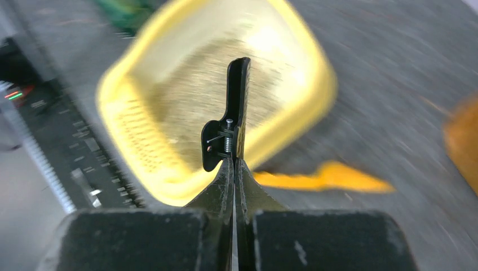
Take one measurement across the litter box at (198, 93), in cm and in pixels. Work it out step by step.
Physical span: about 35.6 cm
Edge pixels: (118, 151), (302, 21)
Span in pixels = sqrt((302 - 118)^2 + (151 - 21)^2) = 225 px
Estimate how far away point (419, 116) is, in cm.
43.0
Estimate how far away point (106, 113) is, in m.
0.416
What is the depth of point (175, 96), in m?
0.494
